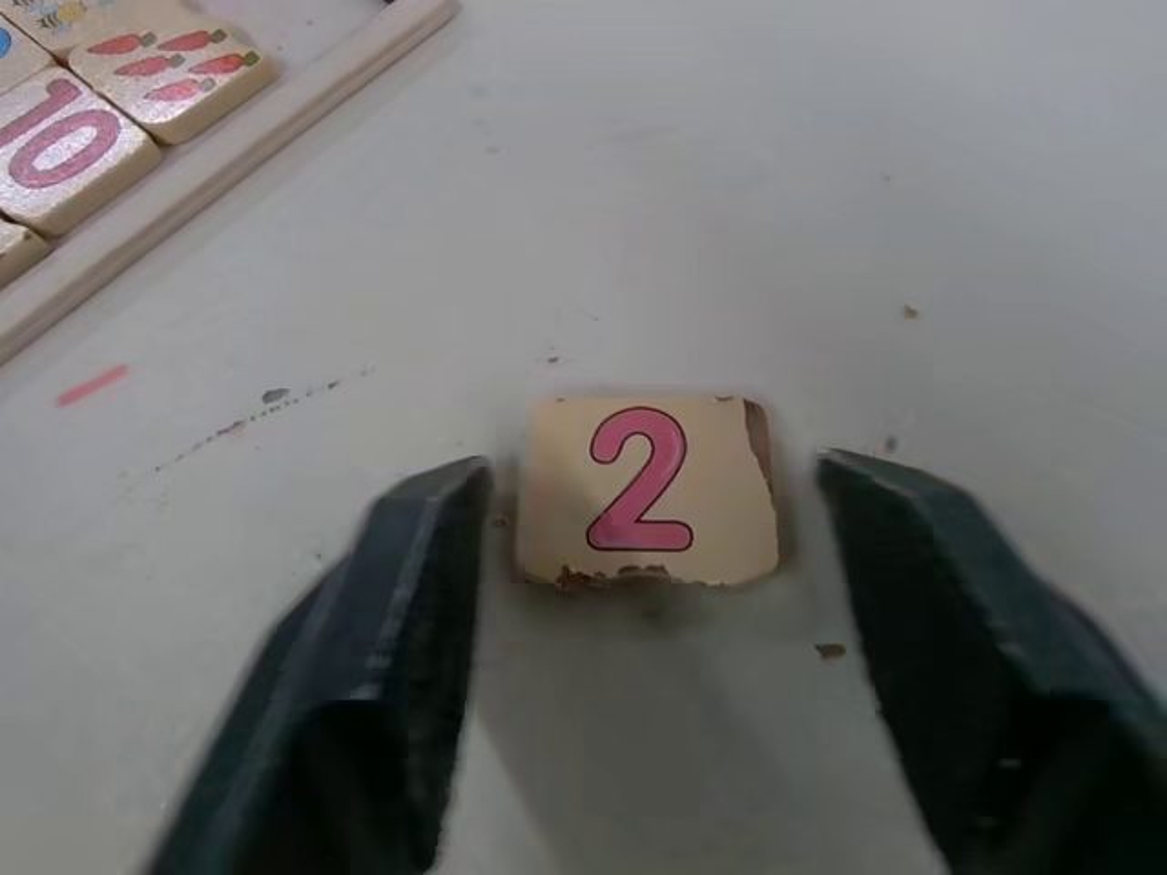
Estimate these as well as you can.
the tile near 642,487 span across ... 3.4 cm
